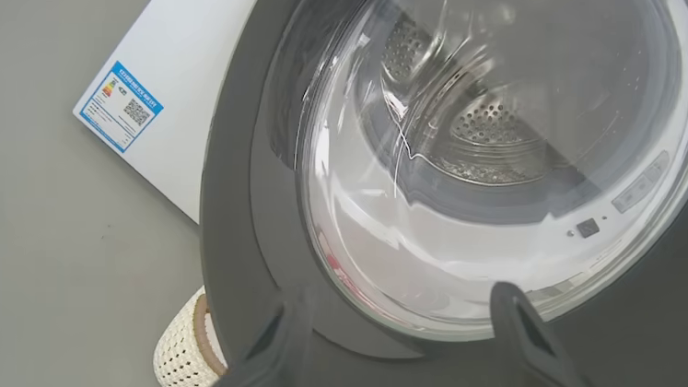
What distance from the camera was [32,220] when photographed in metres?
0.562

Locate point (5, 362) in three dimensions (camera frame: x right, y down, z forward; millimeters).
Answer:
(-339, 170, 466)

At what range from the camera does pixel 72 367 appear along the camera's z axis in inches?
19.91

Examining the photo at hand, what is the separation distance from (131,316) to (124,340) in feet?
0.106

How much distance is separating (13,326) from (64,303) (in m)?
0.056

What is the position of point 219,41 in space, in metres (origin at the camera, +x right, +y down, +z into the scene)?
(-0.129, -0.159, 0.498)

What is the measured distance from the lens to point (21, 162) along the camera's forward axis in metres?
0.592

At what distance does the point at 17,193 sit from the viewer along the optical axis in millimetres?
567

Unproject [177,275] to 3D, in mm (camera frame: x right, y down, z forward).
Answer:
(-234, 117, 657)

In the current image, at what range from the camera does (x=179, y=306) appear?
0.632 metres

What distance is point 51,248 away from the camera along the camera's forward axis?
0.560m

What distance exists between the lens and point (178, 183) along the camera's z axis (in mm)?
620

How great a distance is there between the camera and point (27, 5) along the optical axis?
71.2 cm

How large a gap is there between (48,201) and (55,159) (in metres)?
0.065

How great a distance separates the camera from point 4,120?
23.73 inches
